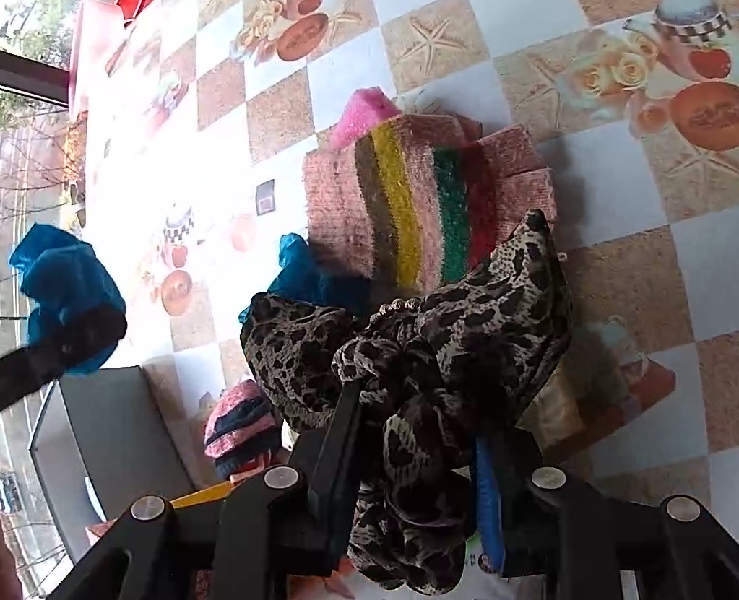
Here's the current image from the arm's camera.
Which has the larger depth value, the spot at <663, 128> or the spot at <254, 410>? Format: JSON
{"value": "spot at <254, 410>"}
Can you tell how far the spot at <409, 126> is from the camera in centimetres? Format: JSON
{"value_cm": 21}
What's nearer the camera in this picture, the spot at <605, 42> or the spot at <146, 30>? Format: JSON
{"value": "spot at <605, 42>"}
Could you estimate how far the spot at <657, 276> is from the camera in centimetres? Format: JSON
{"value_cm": 19}
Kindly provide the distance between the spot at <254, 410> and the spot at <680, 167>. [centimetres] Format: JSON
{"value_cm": 30}
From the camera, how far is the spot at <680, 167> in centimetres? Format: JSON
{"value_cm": 18}
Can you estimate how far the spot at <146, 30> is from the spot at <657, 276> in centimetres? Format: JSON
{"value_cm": 59}
